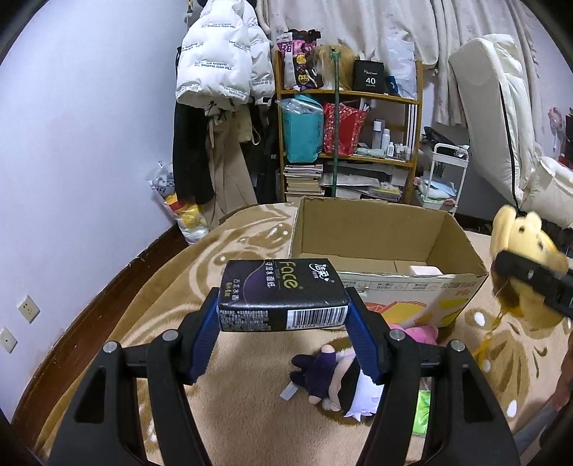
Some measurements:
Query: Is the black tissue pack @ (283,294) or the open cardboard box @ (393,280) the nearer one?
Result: black tissue pack
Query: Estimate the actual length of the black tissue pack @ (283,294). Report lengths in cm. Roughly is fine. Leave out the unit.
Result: 6
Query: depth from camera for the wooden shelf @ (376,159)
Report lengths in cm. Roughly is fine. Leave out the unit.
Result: 97
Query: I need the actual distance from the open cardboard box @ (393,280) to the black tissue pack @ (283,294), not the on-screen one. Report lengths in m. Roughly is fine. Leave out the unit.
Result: 0.14
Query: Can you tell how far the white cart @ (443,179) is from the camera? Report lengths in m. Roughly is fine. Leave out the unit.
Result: 0.93
